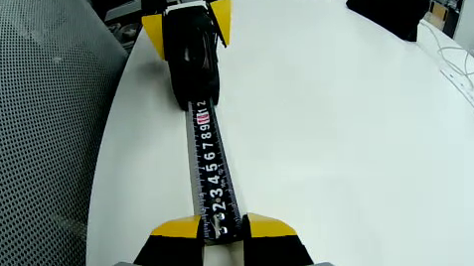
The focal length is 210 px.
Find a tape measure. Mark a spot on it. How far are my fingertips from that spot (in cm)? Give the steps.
Where the fingertips would meet: pixel (223, 214), depth ≈ 12.5 cm
Tape measure: pixel (217, 205), depth ≈ 12.1 cm
Ahead = object depth - fingertip depth = 12.1 - 12.5 = -0.4 cm
Right of the fingertips ≈ -0.4 cm
Down from the fingertips ≈ -0.8 cm
Total distance = sqrt(ahead^2 + right^2 + down^2) = sqrt((-0.4)^2 + (-0.4)^2 + (-0.8)^2) = 1.0 cm
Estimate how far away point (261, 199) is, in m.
0.136
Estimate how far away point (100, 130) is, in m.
0.218
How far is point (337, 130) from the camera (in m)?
0.171
